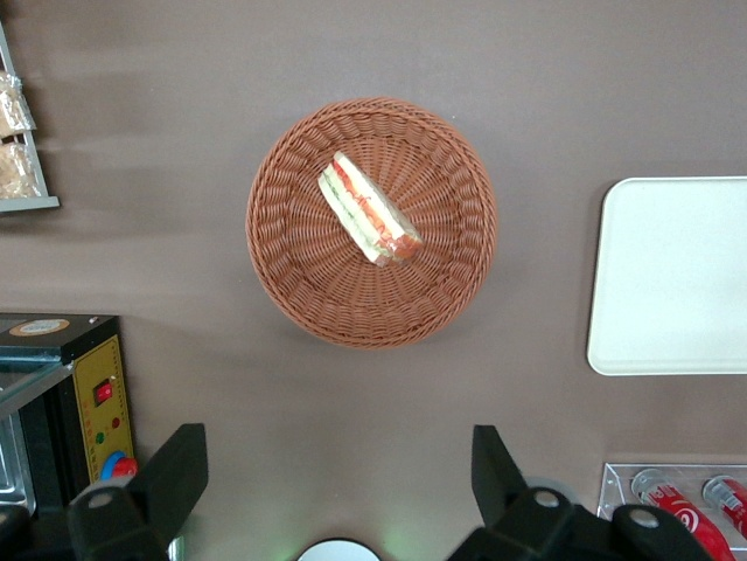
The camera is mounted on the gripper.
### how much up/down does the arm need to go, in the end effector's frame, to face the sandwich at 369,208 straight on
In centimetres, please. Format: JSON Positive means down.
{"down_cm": -8.1}

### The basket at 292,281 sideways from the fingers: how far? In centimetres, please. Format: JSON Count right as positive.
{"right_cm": -9.2}

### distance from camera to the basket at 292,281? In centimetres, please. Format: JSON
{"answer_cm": 57.4}

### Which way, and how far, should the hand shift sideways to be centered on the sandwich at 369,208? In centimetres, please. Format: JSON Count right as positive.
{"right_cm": 0.6}

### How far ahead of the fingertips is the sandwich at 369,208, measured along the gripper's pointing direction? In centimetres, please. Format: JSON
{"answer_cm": 32.7}

